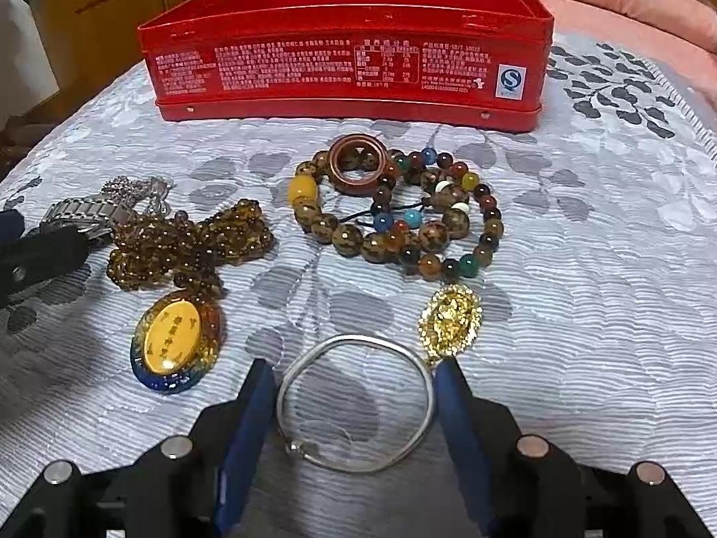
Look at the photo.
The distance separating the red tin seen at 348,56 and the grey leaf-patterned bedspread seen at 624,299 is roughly 0.175 metres.
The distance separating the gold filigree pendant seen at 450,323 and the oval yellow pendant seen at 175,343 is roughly 0.091 metres.
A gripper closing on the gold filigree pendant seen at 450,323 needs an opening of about 0.023 metres.
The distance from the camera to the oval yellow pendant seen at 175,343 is 0.128 metres.
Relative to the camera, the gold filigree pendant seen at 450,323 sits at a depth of 0.133 metres.
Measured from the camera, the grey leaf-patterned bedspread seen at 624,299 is 0.136 metres away.
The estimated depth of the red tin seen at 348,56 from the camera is 0.197 metres.
